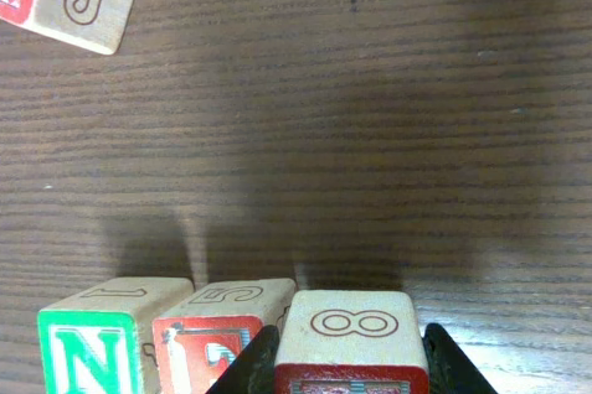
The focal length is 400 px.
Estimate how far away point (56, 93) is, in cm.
13.0
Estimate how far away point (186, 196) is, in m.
0.128
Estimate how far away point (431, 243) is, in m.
0.117
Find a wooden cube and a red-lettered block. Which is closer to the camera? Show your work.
Wooden cube: pixel (351, 361), depth ≈ 7.5 cm
Red-lettered block: pixel (78, 14), depth ≈ 10.7 cm
Depths: 7.5 < 10.7
Closer to the camera: wooden cube
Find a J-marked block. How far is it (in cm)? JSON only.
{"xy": [205, 331], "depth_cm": 9.8}
